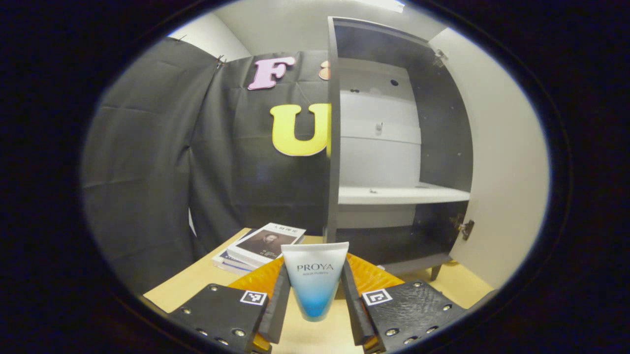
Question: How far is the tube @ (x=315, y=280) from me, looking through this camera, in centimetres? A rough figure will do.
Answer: 9

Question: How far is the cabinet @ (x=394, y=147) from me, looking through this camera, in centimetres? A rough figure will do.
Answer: 24

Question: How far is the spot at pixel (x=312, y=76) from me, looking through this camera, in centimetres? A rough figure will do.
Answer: 37

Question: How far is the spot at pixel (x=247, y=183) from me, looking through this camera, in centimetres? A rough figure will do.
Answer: 36

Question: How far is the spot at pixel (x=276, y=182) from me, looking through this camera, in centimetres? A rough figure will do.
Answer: 36

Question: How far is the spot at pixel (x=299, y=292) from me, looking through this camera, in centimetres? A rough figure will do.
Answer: 9

